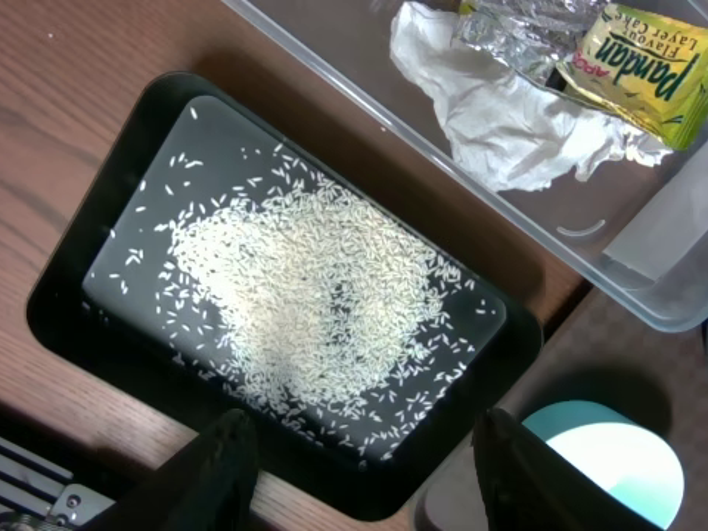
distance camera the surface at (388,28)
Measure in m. approximately 0.273 meters
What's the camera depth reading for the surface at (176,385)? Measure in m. approximately 0.328 meters
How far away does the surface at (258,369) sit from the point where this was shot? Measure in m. approximately 0.334 meters
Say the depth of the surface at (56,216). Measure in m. approximately 0.306 meters
